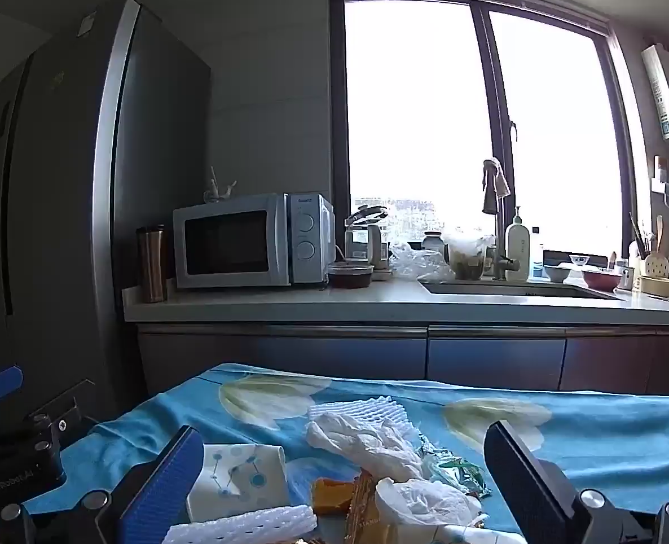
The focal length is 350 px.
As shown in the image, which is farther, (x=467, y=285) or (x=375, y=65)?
(x=375, y=65)

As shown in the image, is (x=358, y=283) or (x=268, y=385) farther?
(x=358, y=283)

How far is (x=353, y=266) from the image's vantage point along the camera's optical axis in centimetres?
104.2

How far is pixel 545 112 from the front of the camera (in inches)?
49.03

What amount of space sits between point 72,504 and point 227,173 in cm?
126.2

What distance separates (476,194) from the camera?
1.306m

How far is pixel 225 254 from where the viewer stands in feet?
3.080

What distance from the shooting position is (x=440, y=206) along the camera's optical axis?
132.7 centimetres

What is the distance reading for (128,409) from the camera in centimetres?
75.7

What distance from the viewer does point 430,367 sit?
694mm

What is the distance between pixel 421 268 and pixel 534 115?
94.6cm

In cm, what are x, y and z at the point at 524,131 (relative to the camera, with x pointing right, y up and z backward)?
(81.2, 65.1, -126.9)

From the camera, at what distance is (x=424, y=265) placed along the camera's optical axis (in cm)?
111.3

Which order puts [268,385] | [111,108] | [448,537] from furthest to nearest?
[111,108]
[268,385]
[448,537]

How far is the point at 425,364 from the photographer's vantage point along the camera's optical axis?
27.42 inches

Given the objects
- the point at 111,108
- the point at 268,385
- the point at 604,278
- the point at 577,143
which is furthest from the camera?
the point at 577,143

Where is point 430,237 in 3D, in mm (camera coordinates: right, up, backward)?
(349, 132, -1245)

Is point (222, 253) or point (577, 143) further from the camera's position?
point (577, 143)

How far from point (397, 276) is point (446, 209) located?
1.290 feet

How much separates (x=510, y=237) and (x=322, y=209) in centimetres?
67.7

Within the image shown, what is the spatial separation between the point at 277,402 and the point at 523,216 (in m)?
1.135

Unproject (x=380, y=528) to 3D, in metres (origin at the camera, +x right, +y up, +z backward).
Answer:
(0.029, -0.159, -0.173)

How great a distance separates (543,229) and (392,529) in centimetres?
146.2
